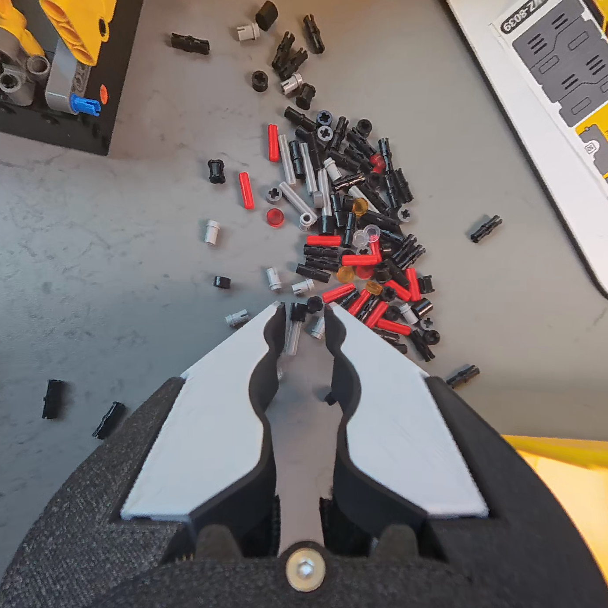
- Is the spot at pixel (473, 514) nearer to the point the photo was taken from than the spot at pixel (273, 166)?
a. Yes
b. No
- a.
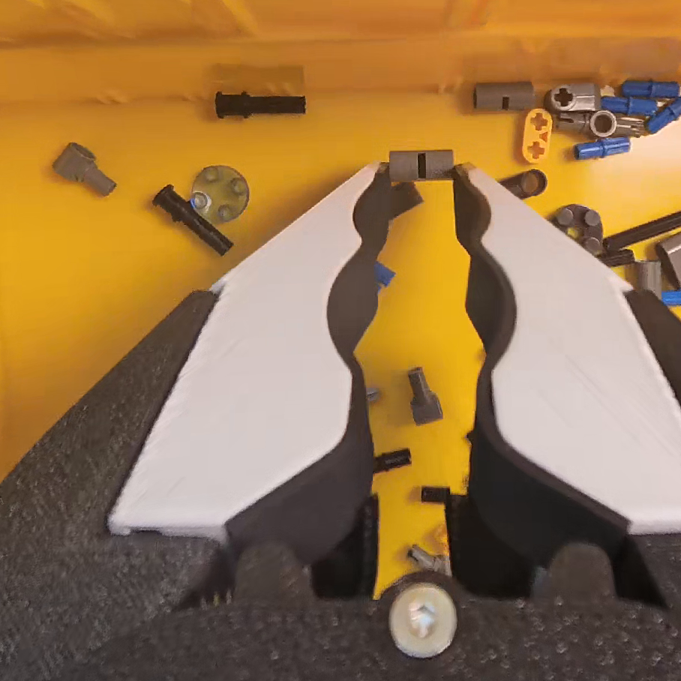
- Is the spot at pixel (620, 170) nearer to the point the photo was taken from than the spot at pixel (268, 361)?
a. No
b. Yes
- a.
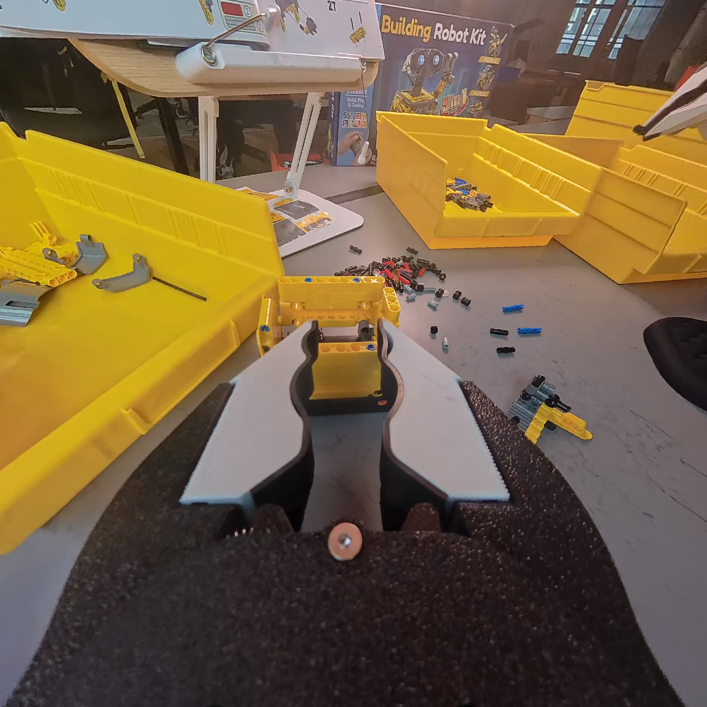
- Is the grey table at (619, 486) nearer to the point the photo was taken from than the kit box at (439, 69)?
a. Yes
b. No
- a.
